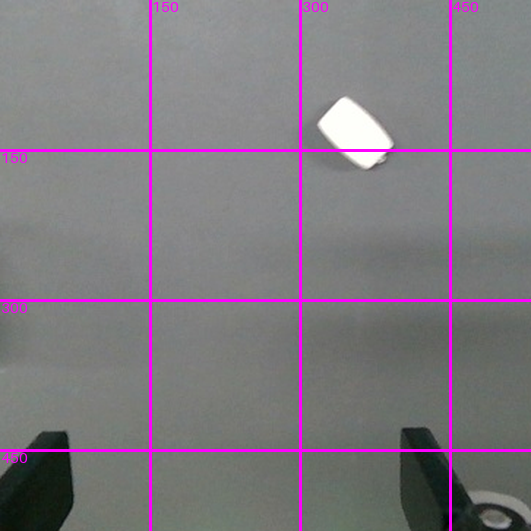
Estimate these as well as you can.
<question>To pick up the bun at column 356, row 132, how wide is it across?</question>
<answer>0.042 meters</answer>
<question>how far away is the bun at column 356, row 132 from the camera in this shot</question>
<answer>0.489 meters</answer>
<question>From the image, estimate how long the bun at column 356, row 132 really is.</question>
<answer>0.067 meters</answer>
